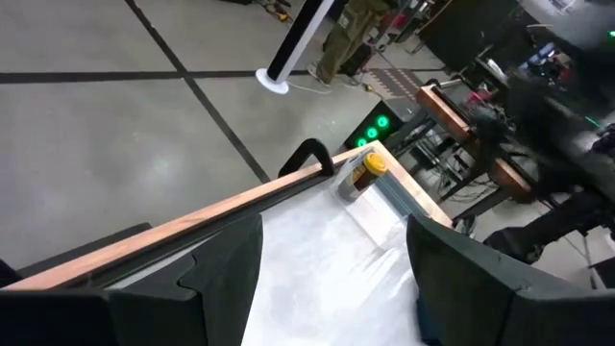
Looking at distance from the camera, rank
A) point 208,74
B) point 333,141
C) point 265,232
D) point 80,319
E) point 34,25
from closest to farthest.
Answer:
1. point 80,319
2. point 265,232
3. point 34,25
4. point 208,74
5. point 333,141

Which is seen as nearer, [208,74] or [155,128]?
[155,128]

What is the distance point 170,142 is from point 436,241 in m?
1.691

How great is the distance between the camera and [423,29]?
5.259 m

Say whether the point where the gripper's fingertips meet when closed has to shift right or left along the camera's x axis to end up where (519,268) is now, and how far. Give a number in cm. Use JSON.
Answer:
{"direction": "right", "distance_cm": 3.6}

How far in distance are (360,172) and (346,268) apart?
0.585 ft

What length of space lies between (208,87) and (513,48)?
2468 millimetres

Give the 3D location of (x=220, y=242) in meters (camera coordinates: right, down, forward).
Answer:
(-0.023, 0.017, 0.081)

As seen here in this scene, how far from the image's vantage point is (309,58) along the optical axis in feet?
10.626

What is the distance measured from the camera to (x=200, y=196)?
1.489 m

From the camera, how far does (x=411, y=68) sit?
197.26 inches

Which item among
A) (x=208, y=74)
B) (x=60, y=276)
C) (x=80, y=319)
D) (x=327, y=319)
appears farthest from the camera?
(x=208, y=74)

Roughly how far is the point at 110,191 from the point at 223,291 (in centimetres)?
144.5

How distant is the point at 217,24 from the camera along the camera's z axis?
8.661 feet

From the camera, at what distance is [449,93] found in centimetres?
177.8

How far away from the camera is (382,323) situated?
50.5 centimetres

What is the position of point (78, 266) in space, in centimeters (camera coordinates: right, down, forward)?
(-24.2, 9.5, 32.2)

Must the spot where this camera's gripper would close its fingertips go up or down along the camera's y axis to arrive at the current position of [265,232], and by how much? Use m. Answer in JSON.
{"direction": "down", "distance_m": 0.070}

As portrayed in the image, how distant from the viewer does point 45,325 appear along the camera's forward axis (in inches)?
1.38

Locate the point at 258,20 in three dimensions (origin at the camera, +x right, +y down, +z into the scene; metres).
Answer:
(-0.511, -1.571, 3.132)

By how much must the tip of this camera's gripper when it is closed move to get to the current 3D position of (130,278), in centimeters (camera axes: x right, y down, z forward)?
(-21.5, 9.7, 24.3)

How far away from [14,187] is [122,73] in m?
0.865

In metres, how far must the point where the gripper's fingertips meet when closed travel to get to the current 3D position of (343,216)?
0.517

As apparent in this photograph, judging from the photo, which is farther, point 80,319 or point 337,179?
point 337,179

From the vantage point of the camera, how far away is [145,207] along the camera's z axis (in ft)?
4.307

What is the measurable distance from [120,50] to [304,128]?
1258 mm

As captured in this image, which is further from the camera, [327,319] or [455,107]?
[455,107]
